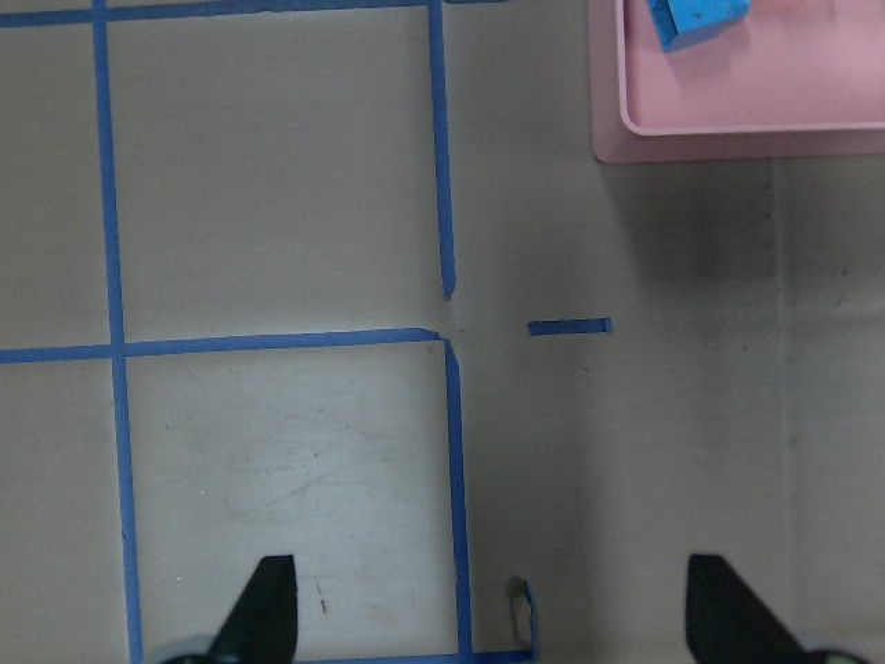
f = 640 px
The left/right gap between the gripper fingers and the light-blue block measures 14 cm right.
